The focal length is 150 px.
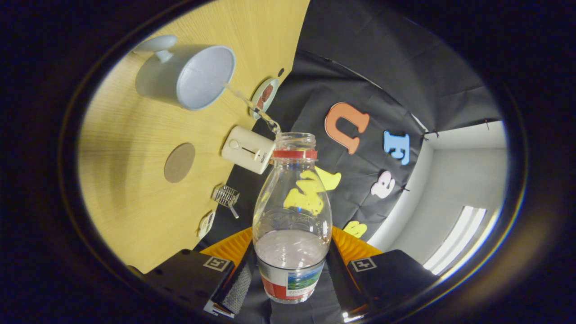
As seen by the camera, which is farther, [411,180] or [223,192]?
[411,180]

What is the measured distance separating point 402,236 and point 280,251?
2.11 meters

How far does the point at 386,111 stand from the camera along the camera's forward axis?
0.85m

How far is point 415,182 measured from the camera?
1216 mm

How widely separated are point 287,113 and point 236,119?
38.6 centimetres

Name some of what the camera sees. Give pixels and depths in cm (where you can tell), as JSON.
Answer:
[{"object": "small dish", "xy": [264, 96], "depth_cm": 51.1}, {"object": "small packet", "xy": [206, 223], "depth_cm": 53.8}, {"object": "cup", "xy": [189, 76]}, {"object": "table", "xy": [130, 153]}, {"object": "bottle", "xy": [292, 216], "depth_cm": 8.7}]

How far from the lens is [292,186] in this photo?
91 mm

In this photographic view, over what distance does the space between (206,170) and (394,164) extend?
4.099 ft

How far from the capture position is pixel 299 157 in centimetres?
9.3

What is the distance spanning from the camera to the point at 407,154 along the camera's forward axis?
3.296 feet

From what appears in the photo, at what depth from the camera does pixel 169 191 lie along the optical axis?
0.24 m

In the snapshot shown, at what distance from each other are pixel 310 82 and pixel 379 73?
1.542 feet

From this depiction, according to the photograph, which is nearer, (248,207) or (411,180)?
(248,207)

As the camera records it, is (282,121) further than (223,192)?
Yes

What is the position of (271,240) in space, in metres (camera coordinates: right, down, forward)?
(-0.014, 0.055, 0.086)

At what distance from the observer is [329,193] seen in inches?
36.39

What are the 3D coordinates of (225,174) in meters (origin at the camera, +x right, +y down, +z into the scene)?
(-0.311, 0.038, 0.633)

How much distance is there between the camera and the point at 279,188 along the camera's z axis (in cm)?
9.2
